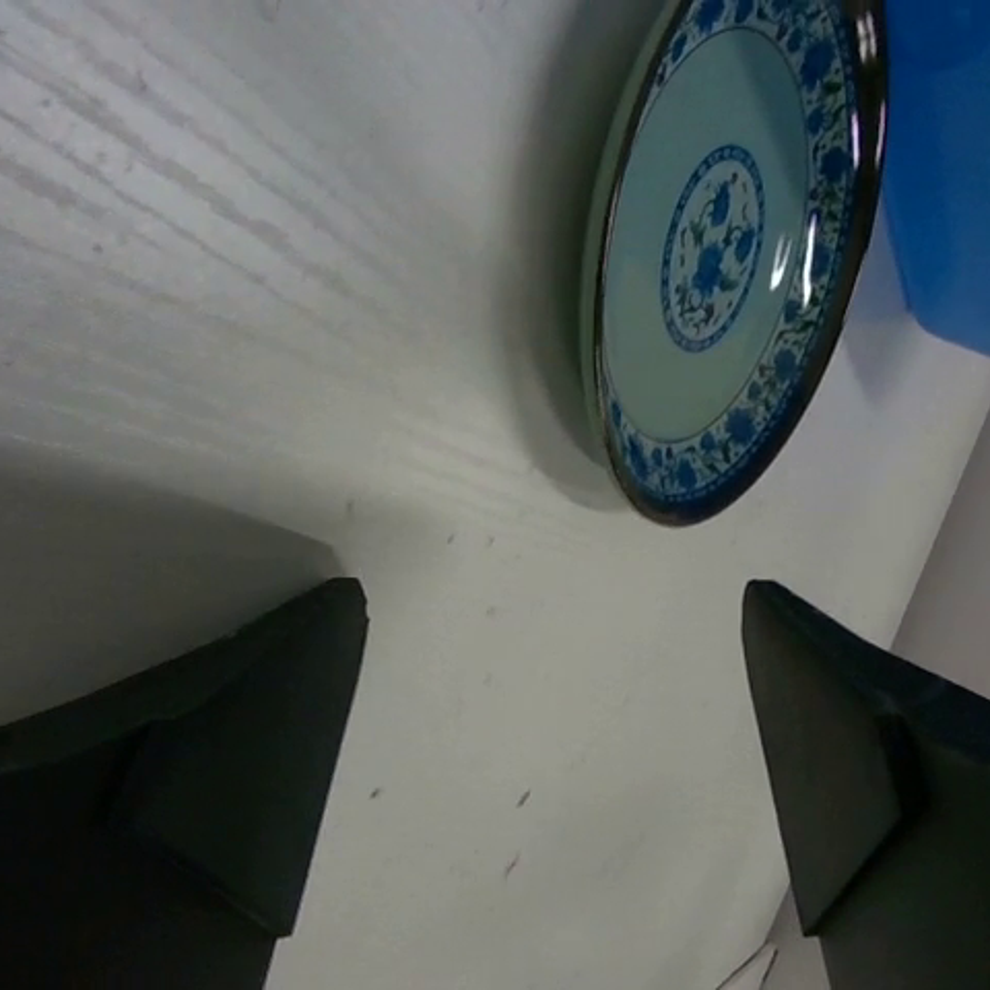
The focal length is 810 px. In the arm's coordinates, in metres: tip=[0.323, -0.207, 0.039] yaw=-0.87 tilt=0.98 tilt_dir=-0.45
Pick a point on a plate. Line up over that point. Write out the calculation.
Plate: at (739, 174)
Going straight down, the gripper lands at: (434, 535)
Offset right in the image ~ 0.111 m
Offset up in the image ~ 0.057 m
Image right, in the arm's axes = (cos(yaw), sin(yaw)) = (cos(-0.87), sin(-0.87)) = (0.645, -0.764)
Image up, in the arm's axes = (-sin(yaw), cos(yaw)) = (0.764, 0.645)
Move = offset right * image right + offset up * image up = 0.111 * (0.645, -0.764) + 0.057 * (0.764, 0.645) = (0.115, -0.048) m
Target = tip + move = (0.323, -0.207) + (0.115, -0.048) = (0.438, -0.255) m
Length of the move = sqrt(0.115**2 + (-0.048)**2) = 0.125 m
Lined up before moving (within 0.02 m)? 0.125 >= 0.02, so no
